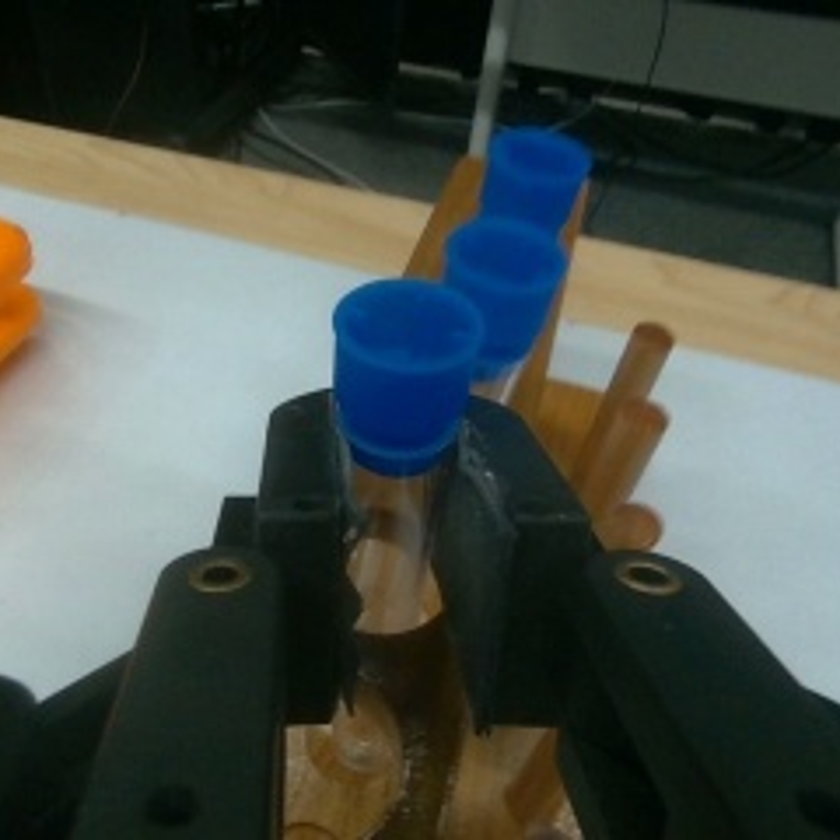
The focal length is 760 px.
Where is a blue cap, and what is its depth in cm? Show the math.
Position in the image: (411, 327)
Edges: (407, 281), (407, 474)
Span in pixels = 474 - 281 = 193 px
Physical span ~ 1.9 cm
Distance from the camera = focal length * physical span / span in pixels = 760 * 1.9 / 193 = 7.5 cm
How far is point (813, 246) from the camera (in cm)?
149.3
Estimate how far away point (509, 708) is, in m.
0.080
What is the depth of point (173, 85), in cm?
149.8
